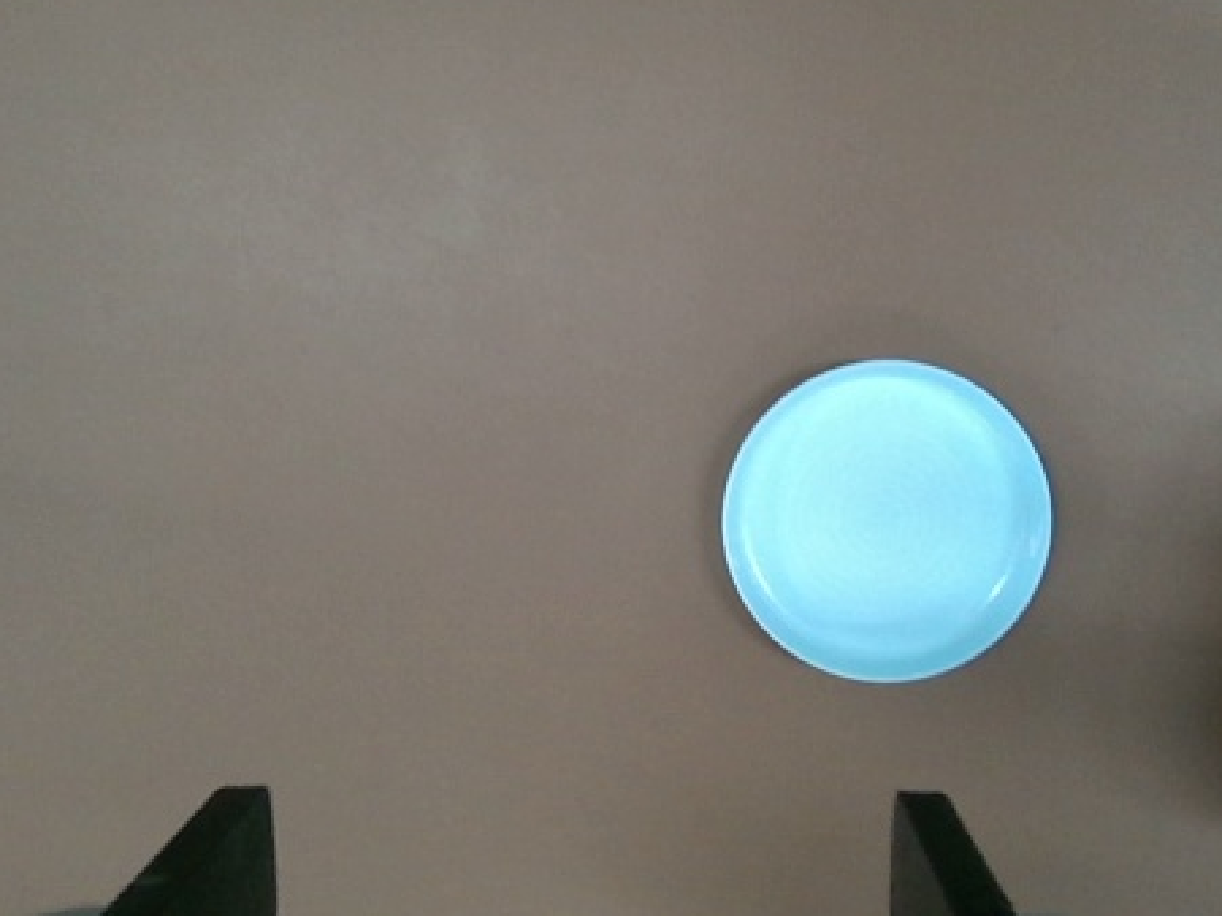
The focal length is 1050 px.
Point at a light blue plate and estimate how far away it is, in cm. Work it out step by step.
Position in the image: (890, 521)
Opposite edges: (724, 521), (1049, 521)
Size in pixels = 1049 - 724 = 325 px
Real size ≈ 18.5 cm
Distance = focal length · real size / size in pixels = 1050 · 18.5 / 325 = 59.8 cm
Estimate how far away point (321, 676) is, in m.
0.657
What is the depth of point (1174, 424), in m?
0.602
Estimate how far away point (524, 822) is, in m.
0.656
